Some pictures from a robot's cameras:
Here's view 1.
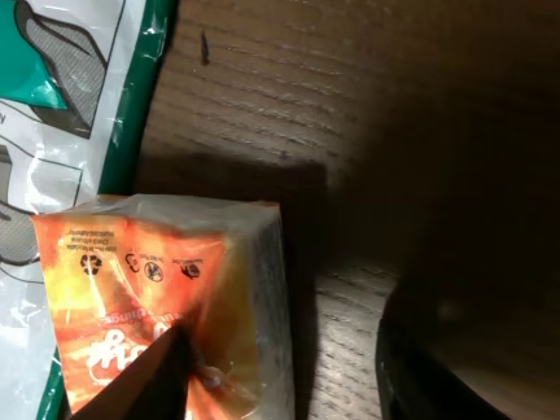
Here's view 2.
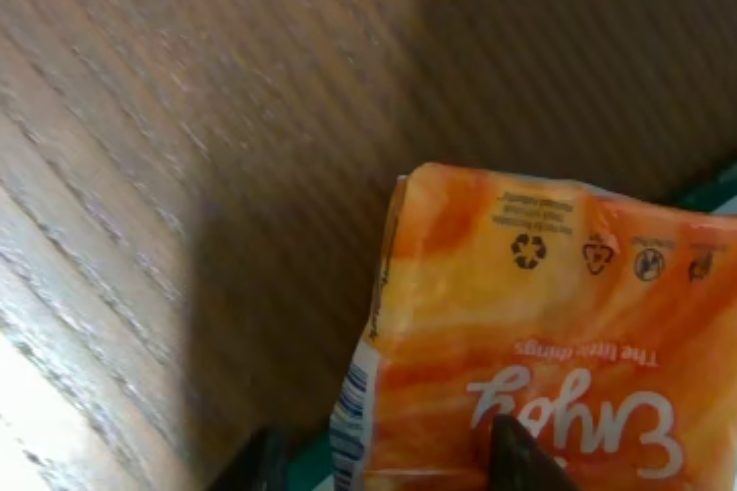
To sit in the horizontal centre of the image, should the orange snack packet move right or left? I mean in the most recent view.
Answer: Left
